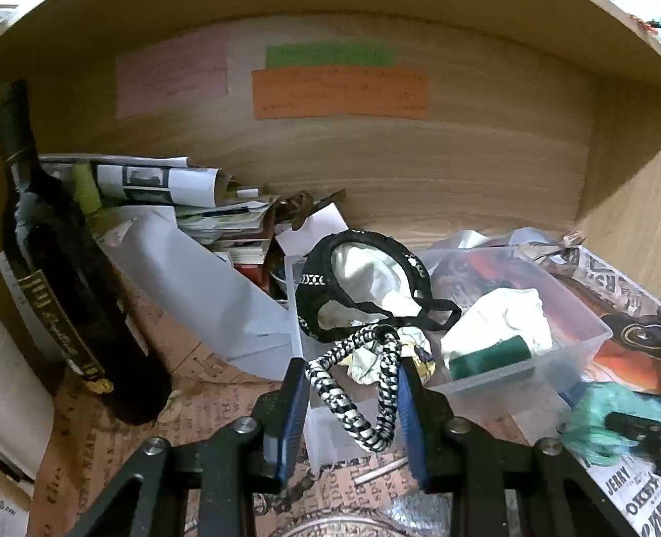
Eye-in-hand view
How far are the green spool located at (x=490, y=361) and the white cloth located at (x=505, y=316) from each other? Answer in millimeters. 61 millimeters
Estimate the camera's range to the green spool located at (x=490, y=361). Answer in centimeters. 19.3 centimeters
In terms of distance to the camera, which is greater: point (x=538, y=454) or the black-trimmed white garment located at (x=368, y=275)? the black-trimmed white garment located at (x=368, y=275)
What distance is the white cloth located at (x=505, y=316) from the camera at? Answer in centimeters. 23.4 centimeters
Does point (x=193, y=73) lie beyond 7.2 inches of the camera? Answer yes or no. yes
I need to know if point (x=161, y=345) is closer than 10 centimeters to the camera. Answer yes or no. no
